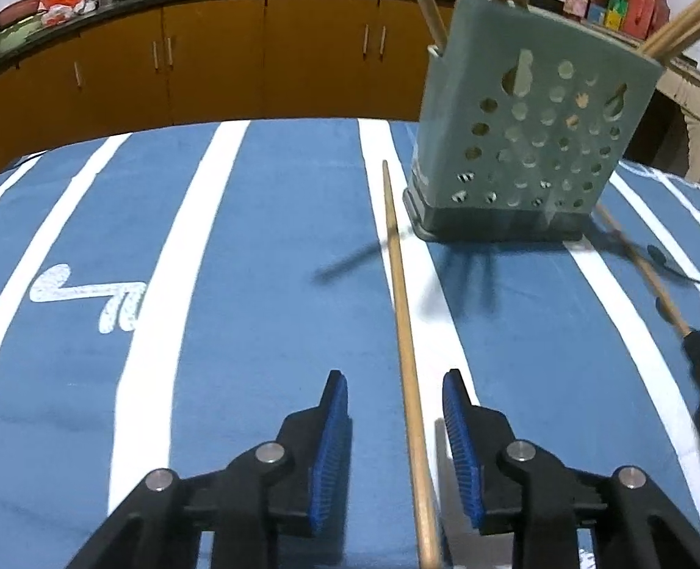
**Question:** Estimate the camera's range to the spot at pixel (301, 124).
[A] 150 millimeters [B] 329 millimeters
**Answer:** B

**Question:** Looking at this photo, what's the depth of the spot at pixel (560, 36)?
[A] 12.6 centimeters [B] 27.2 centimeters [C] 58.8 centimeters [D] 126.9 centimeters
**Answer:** A

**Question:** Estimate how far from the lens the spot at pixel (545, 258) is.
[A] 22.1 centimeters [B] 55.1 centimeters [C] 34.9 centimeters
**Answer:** A

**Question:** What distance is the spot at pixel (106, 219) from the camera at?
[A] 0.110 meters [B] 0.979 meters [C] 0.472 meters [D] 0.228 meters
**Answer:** D

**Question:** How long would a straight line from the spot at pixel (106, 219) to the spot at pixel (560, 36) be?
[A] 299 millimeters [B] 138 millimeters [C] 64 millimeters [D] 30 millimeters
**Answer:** A

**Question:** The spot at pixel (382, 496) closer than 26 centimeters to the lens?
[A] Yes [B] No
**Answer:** A

